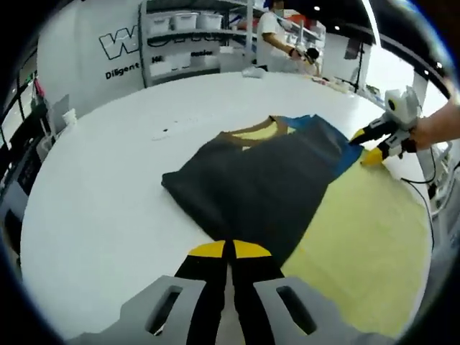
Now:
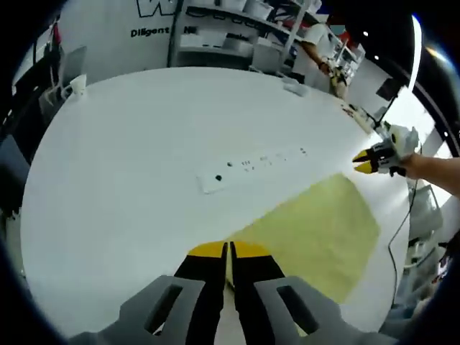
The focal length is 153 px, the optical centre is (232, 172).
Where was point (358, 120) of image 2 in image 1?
[332, 86]
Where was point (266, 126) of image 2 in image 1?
[219, 99]
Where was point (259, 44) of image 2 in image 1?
[222, 53]
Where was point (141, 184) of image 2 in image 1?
[115, 151]
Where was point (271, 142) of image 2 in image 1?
[222, 105]
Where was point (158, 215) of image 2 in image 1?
[123, 163]
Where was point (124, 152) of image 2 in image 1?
[106, 140]
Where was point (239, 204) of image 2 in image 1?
[187, 141]
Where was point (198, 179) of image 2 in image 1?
[156, 136]
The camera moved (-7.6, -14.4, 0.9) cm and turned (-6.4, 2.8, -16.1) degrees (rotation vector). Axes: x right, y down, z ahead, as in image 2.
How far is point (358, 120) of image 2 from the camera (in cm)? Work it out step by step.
In image 1: (332, 86)
Lens distortion: too large to triangulate
Estimated depth ~ 88.4 cm
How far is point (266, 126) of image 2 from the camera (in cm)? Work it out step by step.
In image 1: (219, 99)
Lens distortion: too large to triangulate
Estimated depth ~ 36.9 cm
